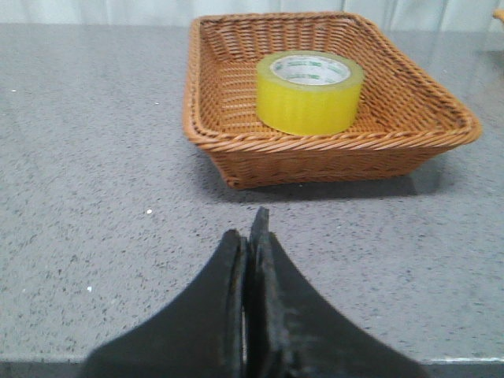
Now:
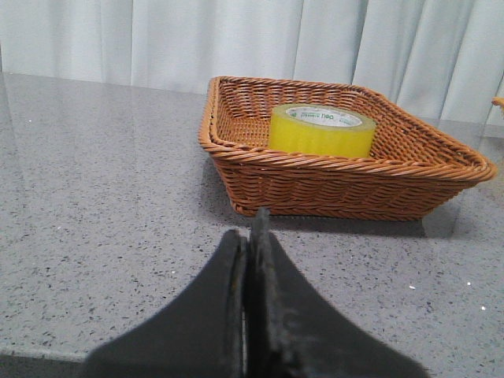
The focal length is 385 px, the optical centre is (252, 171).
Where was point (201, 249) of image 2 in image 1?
[197, 233]
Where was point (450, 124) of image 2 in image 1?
[448, 38]
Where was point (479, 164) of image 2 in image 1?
[465, 123]
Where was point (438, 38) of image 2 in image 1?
out of view
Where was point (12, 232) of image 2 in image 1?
[20, 234]
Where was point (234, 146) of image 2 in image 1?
[217, 137]
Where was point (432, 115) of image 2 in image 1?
[431, 29]
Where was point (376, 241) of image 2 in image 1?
[362, 205]
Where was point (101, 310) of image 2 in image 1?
[112, 310]
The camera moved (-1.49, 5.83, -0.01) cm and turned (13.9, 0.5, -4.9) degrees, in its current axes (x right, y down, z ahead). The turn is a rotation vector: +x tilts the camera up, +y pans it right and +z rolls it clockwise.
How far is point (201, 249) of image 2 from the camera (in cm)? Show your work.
Same point in image 1: (197, 233)
Lens distortion: small
With the camera's turn undone = (197, 233) rotated by (-13.9, -0.5, 4.9) degrees = (180, 329)
Shift in y = 329 - 249 = 80 px
Pixels from centre = 329 - 171 = 158 px
Depth = (focal length * move down - pixels from centre * move ahead) / shift = (385 * 5.83 - 158 * (-0.01)) / 80 = (2244.55 - (-1.58)) / 80 = 2246.13 / 80 = 28.1 cm
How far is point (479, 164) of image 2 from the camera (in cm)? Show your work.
Same point in image 1: (465, 123)
Lens distortion: small
With the camera's turn undone = (465, 123) rotated by (-13.9, -0.5, 4.9) degrees = (461, 235)
Shift in y = 235 - 164 = 71 px
Pixels from centre = 235 - 171 = 64 px
Depth = (focal length * move down - pixels from centre * move ahead) / shift = (385 * 5.83 - 64 * (-0.01)) / 71 = (2244.55 - (-0.64)) / 71 = 2245.19 / 71 = 31.6 cm
